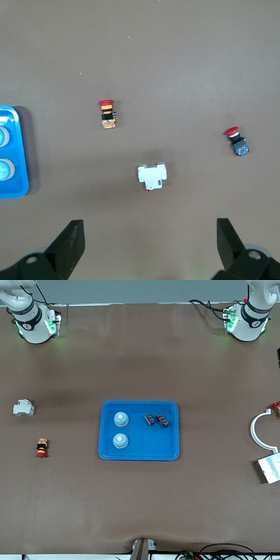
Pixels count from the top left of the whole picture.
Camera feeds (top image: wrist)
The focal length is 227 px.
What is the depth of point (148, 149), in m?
0.652
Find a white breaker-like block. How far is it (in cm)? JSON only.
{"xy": [153, 176], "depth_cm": 62.6}
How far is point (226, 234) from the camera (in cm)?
12.5
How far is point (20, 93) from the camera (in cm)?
63.9
